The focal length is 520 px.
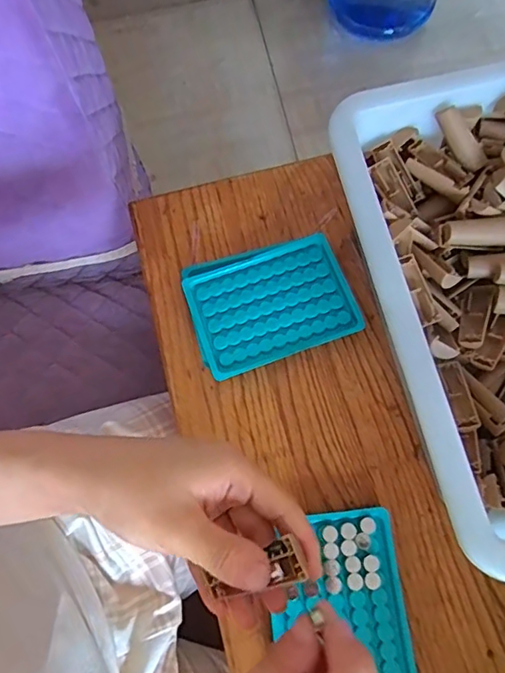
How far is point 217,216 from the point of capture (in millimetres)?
480

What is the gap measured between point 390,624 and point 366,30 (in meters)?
1.124

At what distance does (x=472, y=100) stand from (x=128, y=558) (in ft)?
1.424

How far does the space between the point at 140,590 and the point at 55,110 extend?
386mm

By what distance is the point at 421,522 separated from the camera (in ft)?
1.316

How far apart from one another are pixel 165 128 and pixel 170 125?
0.043 ft

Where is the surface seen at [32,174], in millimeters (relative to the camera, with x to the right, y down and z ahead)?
(-186, -138, 444)

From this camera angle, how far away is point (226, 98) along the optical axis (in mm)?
1144

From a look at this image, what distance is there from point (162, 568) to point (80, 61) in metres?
0.424

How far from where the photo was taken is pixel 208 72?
1.155 meters

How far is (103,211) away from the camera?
507 millimetres

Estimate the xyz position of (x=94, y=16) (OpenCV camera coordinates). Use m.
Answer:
(-0.366, -0.744, 1.215)

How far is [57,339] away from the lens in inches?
21.17

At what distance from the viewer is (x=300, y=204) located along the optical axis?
0.481 metres

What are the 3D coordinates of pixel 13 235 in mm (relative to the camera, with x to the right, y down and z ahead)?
(-227, -96, 497)

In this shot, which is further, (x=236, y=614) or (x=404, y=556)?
(x=404, y=556)

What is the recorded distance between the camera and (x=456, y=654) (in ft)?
1.231

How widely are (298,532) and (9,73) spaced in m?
0.358

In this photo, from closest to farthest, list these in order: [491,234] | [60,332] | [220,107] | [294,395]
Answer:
[491,234]
[294,395]
[60,332]
[220,107]

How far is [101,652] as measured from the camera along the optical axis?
1.226 ft

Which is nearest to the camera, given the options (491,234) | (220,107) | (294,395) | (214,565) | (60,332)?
(214,565)

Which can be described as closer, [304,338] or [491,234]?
[491,234]

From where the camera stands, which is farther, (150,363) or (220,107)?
(220,107)
